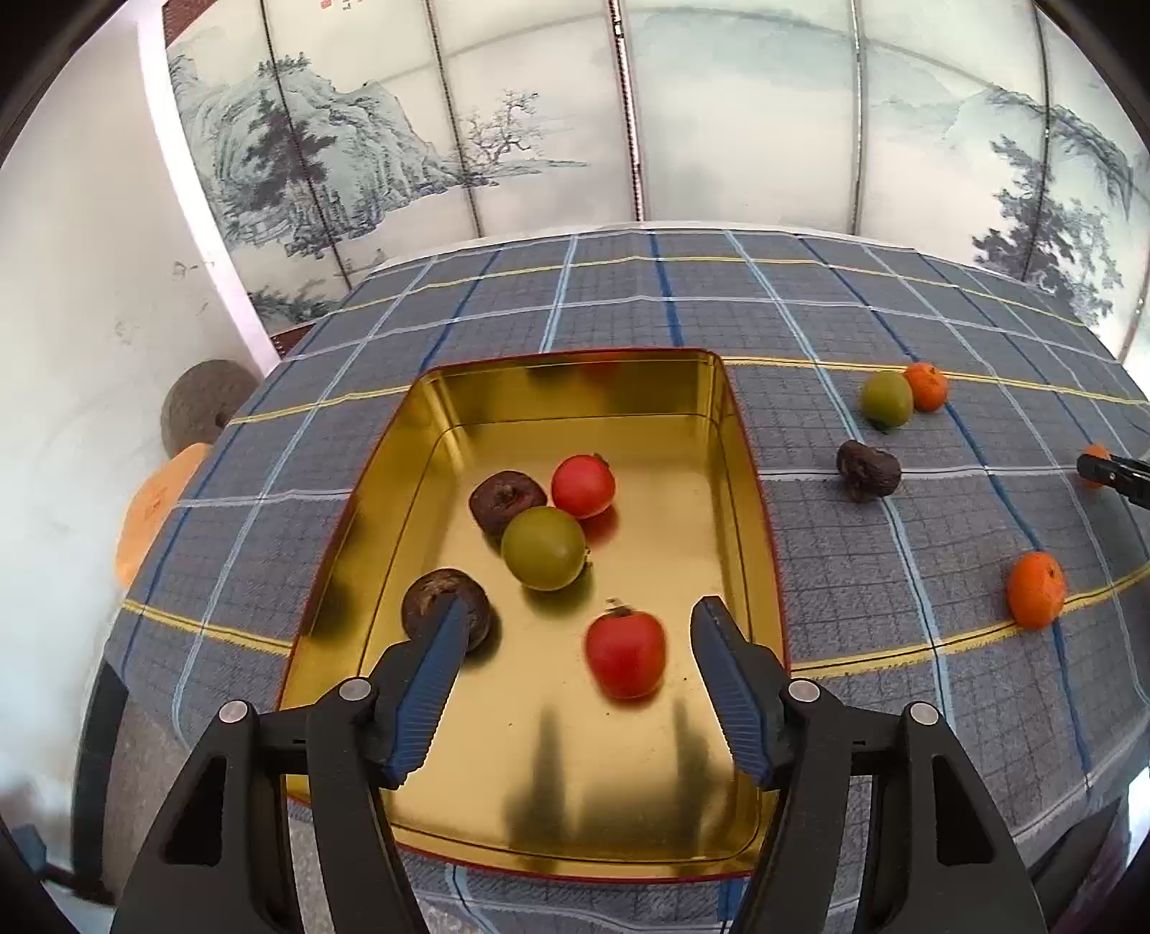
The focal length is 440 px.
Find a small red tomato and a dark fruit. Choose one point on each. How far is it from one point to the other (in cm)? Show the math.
Small red tomato: at (581, 481), depth ≈ 20.5 cm
Dark fruit: at (504, 494), depth ≈ 20.9 cm
Offset across the image ≈ 3.7 cm
Depth offset = 20.9 − 20.5 = 0.4 cm
Distance = √(offset across the image² + depth offset²) = √(3.7² + 0.4²) = 3.7 cm
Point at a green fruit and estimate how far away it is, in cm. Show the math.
Pixel: (545, 546)
Edge pixels: (524, 511), (566, 585)
Apparent size = √((566 − 524)² + (585 − 511)²) = 85 px
Real size ≈ 3.6 cm
Depth = focal length × real size ÷ apparent size = 440 × 3.6 ÷ 85 = 18.6 cm
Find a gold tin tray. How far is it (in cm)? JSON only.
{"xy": [545, 777], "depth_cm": 14.4}
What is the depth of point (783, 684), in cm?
7.5
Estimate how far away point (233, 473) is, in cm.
30.1
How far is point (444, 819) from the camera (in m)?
0.13
